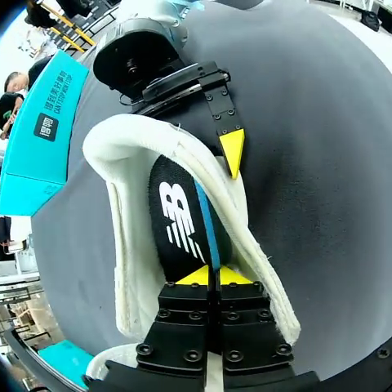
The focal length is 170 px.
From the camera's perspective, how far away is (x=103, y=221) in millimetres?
216

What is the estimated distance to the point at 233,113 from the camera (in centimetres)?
12.7

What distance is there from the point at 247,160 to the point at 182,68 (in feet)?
0.370

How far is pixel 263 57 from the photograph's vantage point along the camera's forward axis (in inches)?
6.49

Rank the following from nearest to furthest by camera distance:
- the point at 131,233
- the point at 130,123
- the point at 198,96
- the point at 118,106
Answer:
the point at 130,123
the point at 131,233
the point at 198,96
the point at 118,106

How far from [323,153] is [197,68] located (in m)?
0.145

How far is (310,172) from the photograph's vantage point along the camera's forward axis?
0.449ft

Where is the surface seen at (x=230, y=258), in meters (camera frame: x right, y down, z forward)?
(0.022, 0.042, 0.108)

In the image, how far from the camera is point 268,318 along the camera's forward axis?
0.057 metres

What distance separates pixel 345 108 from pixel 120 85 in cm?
24.5

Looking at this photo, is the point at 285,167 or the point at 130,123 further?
the point at 285,167

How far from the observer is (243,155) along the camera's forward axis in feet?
0.527

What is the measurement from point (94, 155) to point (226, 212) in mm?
76

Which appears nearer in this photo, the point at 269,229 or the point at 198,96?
the point at 269,229

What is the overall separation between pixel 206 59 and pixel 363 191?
0.862 feet

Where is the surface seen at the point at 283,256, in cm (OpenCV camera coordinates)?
(8.0, 5.7, 13.8)

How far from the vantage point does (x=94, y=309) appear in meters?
0.217

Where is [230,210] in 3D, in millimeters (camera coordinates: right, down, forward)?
(17, 8, 85)

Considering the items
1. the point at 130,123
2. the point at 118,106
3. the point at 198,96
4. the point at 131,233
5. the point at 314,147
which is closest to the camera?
the point at 130,123

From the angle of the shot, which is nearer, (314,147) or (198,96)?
(314,147)

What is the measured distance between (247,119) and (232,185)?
0.081 m

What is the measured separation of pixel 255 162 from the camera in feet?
0.513

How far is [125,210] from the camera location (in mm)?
109
